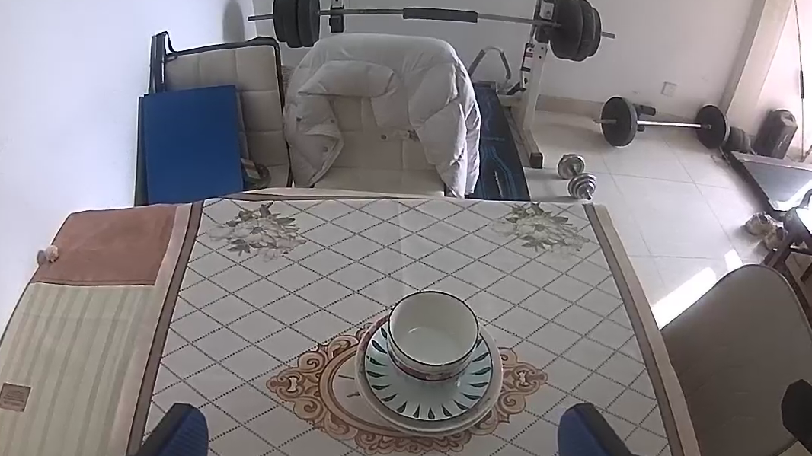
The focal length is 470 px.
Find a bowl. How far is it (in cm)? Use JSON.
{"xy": [434, 330], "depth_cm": 55.5}
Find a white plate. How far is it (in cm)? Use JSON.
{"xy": [481, 377], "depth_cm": 58.0}
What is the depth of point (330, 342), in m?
0.66
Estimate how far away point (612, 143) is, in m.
2.15
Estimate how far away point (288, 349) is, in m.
0.65
